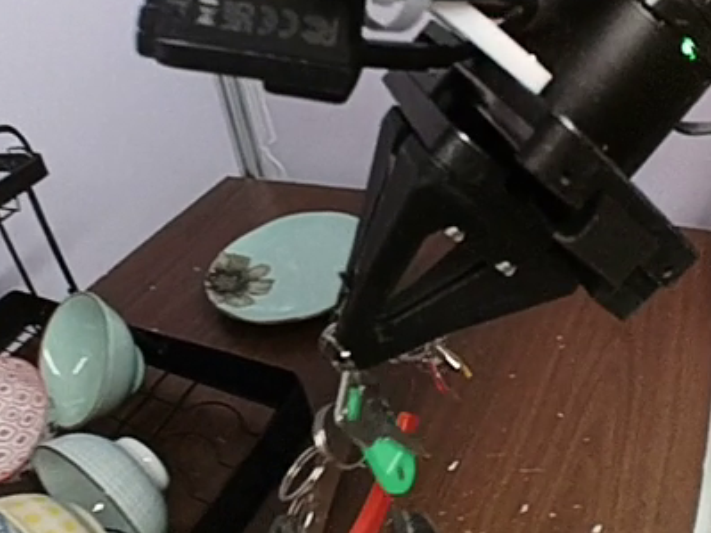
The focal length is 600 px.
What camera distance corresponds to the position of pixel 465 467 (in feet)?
1.382

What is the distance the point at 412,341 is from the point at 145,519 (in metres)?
0.249

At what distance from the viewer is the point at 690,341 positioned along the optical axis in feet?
1.543

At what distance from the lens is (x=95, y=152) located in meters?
0.702

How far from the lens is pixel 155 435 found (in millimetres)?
474

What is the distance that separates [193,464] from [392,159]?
0.361 metres

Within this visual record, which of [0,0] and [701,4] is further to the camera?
[0,0]

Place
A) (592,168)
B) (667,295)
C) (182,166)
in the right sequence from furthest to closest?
(182,166)
(667,295)
(592,168)

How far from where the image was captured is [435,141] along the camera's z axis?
143mm

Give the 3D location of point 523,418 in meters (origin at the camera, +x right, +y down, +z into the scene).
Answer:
(0.130, 0.119, 0.447)

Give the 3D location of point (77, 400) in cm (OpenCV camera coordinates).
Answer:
(-23.8, 11.7, 47.1)

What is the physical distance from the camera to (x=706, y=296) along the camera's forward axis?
1.667ft

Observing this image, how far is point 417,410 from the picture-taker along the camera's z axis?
47.5 cm

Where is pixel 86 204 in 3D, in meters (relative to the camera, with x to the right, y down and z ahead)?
(-0.340, -0.076, 0.703)

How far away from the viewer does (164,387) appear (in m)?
0.517

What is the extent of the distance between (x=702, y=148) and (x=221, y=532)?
0.602 metres

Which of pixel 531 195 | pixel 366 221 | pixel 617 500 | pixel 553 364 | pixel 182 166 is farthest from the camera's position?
pixel 182 166

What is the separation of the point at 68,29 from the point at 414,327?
0.650 meters

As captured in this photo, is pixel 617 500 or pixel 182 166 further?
pixel 182 166

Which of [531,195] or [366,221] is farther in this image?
[366,221]

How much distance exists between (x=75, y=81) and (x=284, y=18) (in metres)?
0.652

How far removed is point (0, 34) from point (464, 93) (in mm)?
625

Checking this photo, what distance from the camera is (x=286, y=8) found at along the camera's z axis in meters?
0.119
